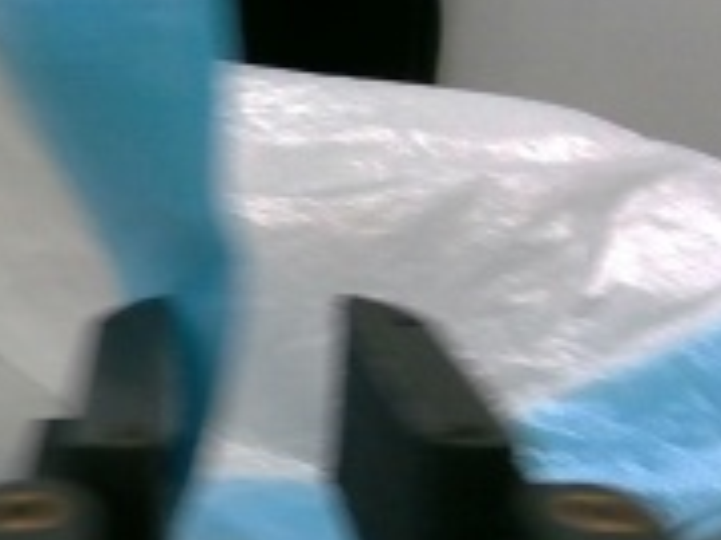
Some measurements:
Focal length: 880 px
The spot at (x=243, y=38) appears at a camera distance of 1.60 m.
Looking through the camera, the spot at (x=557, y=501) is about 0.08 m away.
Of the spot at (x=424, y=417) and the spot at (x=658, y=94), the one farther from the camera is the spot at (x=658, y=94).
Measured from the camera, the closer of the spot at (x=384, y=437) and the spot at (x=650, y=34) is the spot at (x=384, y=437).
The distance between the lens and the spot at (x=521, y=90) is 1.90 m.
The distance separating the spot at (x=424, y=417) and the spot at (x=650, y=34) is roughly 1.81 m.
